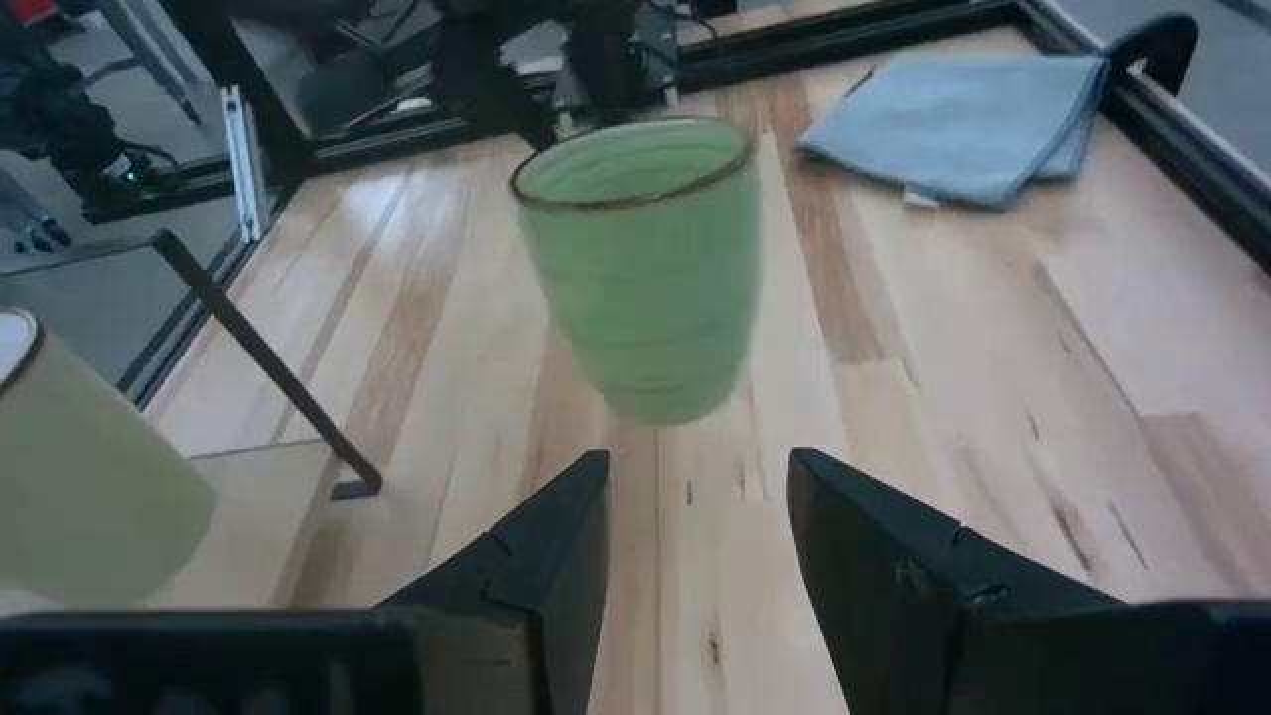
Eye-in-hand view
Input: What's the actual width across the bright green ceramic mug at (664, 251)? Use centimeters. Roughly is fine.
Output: about 9 centimeters
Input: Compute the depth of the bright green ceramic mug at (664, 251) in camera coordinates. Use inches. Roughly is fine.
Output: about 9 inches
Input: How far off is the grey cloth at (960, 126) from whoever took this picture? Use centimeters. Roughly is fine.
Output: about 46 centimeters
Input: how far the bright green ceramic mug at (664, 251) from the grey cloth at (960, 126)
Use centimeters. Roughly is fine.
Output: about 35 centimeters
